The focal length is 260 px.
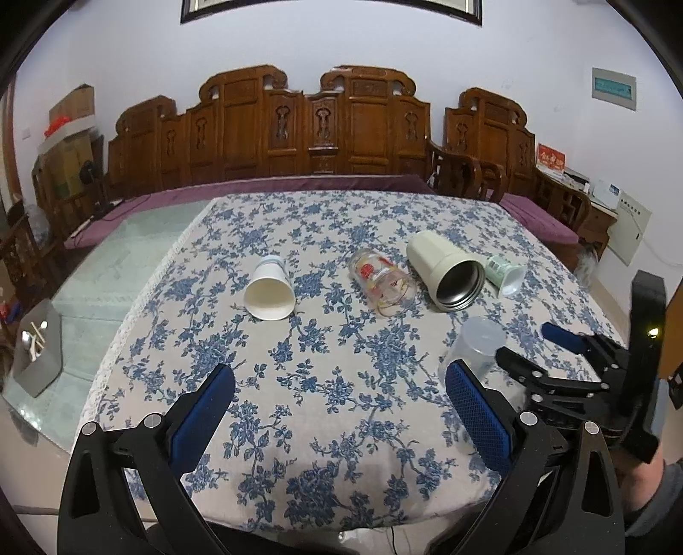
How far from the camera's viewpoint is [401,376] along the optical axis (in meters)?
0.30

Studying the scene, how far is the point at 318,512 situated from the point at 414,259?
38.2 cm

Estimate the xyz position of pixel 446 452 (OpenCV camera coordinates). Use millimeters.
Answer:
(110, 169, 219)

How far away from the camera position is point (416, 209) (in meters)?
0.69

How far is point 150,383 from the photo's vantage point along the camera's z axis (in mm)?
258

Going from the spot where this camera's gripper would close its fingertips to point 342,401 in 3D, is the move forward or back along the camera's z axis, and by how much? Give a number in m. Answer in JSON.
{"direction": "forward", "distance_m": 0.139}

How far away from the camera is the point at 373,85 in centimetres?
110.3

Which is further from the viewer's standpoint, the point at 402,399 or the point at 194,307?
the point at 194,307

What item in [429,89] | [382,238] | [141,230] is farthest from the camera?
[429,89]

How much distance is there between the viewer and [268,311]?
354 mm

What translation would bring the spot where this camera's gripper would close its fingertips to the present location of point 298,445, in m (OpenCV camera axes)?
(-0.043, 0.121, 0.097)

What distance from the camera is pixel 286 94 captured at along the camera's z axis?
111.1 cm

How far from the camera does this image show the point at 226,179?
130.3cm

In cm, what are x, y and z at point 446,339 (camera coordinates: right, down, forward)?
(14.7, 6.8, 34.0)

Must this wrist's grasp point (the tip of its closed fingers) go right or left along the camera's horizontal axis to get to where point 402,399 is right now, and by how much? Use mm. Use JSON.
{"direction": "right", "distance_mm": 70}

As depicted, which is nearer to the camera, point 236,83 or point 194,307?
point 194,307

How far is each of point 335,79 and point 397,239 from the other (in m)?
1.17

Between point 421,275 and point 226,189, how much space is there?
112.1 centimetres

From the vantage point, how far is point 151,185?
125.3cm

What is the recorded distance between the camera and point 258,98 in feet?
3.62

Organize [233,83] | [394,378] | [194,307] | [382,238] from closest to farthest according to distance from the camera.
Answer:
1. [394,378]
2. [194,307]
3. [382,238]
4. [233,83]

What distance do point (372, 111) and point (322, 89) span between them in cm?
30.0

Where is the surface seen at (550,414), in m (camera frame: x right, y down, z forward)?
(0.141, 0.083, 0.119)

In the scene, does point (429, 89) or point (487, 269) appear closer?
point (487, 269)

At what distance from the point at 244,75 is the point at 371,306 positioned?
148.0 centimetres

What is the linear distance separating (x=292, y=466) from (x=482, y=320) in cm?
25.0

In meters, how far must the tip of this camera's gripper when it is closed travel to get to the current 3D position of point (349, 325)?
0.23
